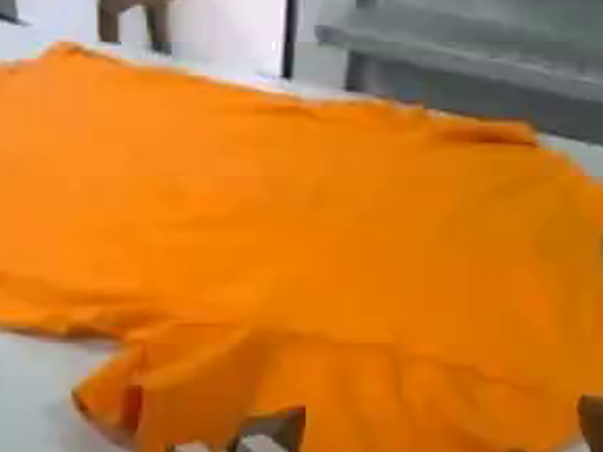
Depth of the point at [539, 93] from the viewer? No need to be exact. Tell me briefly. It's roughly 1.6 m from the lens.
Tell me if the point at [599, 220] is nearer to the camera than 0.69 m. yep
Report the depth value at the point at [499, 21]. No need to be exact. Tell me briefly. Its depth is about 1.6 m.
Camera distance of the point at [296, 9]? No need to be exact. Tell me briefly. It's roughly 1.4 m from the lens.
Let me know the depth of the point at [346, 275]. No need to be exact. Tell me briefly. The depth is 0.4 m.
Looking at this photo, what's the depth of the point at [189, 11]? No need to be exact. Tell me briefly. 2.2 m or so.
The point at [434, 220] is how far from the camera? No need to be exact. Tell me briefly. 0.5 m, roughly.
